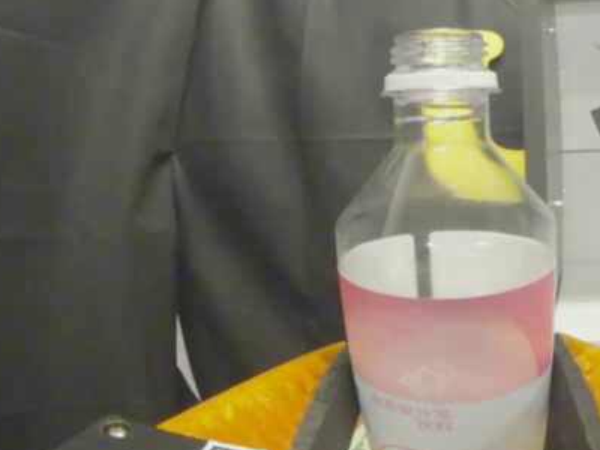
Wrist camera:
<question>For the spot at (x=381, y=441) and the bottle at pixel (x=447, y=311), which is farther from the camera?</question>
<answer>spot at (x=381, y=441)</answer>
<question>At what distance from the camera does the spot at (x=344, y=410) appear? Answer in inches.</question>
<answer>5</answer>
<question>ok so the spot at (x=510, y=407) and the spot at (x=570, y=65), which one is further away from the camera in this shot</question>
<answer>spot at (x=570, y=65)</answer>
<question>Does the camera see the spot at (x=506, y=206) from a shorter distance than the spot at (x=227, y=176)? (yes/no)</question>
<answer>yes</answer>
<question>The spot at (x=594, y=222) is how far from the camera? Answer in inches.</question>
<answer>20</answer>
<question>Straight-line distance, the bottle at pixel (x=447, y=311) to the spot at (x=227, y=176)? Answer in inches.</question>
<answer>35</answer>
<question>Find the real distance, not the image one, between the spot at (x=570, y=65) and the spot at (x=594, y=222). Answer in inches.</question>
<answer>9</answer>
